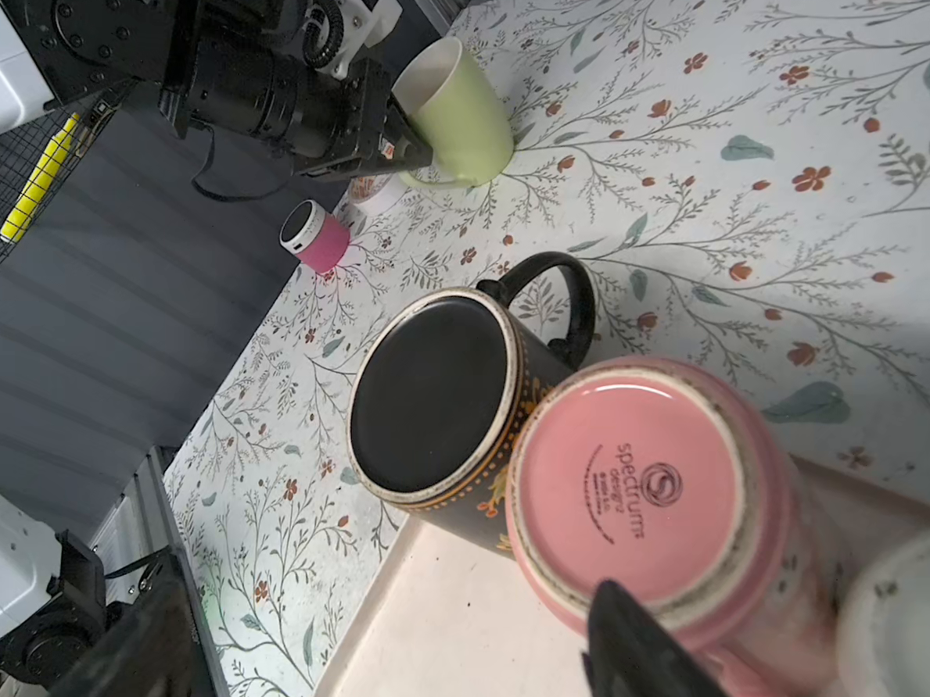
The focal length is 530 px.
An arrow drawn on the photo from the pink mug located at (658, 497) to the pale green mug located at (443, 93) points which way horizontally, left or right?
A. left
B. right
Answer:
A.
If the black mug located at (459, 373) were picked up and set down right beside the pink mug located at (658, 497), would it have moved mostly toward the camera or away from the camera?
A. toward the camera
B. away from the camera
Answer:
A.
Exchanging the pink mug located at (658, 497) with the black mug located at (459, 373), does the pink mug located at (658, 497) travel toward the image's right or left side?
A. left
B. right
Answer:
A.
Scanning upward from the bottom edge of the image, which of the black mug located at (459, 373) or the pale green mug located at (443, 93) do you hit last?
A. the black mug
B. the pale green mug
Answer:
B.
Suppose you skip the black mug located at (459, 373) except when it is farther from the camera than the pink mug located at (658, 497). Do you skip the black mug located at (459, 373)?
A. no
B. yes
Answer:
A.
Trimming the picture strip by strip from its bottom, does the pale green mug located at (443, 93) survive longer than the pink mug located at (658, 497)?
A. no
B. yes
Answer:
B.
